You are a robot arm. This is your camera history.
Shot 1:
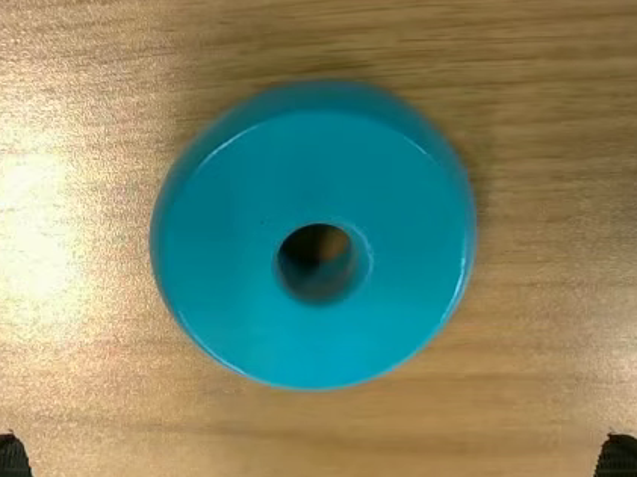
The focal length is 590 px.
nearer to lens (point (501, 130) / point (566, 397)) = Point (501, 130)
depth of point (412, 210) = 11 cm
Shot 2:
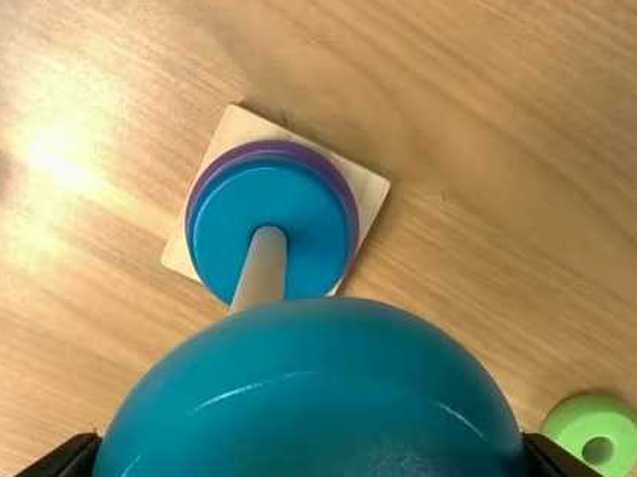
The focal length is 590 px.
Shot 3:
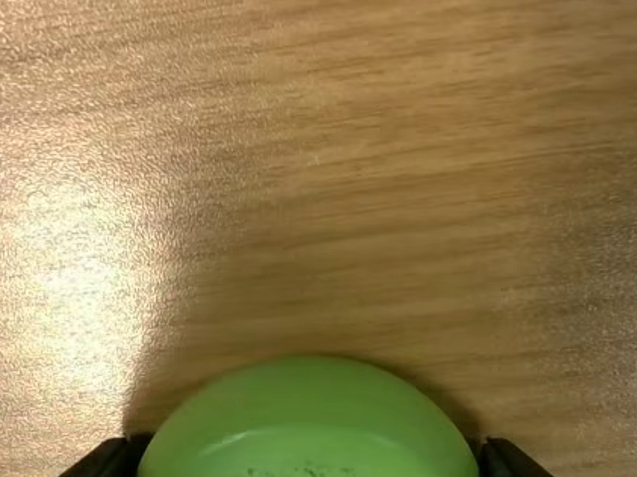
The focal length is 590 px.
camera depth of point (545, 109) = 8 cm
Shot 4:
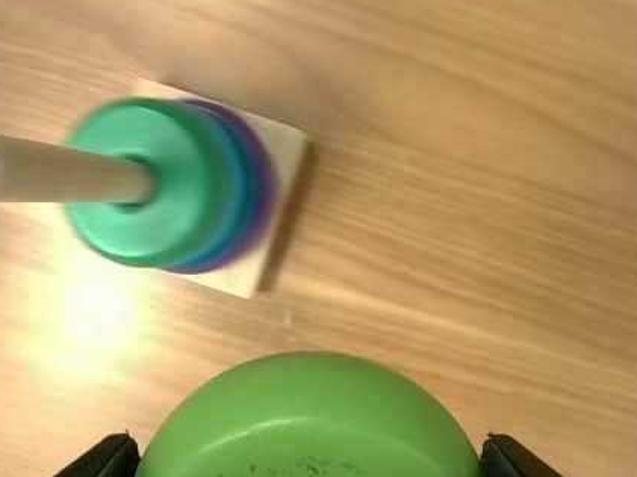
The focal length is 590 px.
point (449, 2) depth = 28 cm
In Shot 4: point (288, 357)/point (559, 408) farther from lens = Point (559, 408)
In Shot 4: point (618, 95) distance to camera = 28 cm
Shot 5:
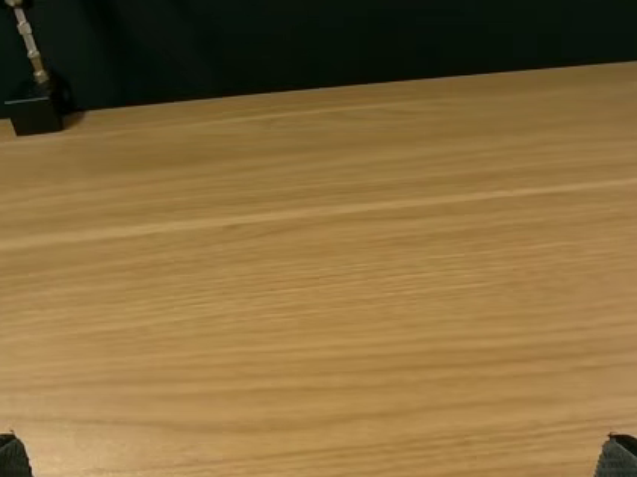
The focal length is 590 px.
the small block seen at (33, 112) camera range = 55 cm
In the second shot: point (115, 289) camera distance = 30 cm
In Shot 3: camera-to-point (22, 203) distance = 9 cm
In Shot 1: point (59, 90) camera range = 11 cm
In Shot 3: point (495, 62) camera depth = 8 cm
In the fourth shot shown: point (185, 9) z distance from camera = 29 cm
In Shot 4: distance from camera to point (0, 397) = 31 cm
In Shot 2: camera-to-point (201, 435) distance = 7 cm
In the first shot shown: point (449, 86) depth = 12 cm
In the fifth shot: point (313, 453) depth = 26 cm
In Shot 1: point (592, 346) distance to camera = 14 cm
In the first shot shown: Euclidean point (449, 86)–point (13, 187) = 9 cm
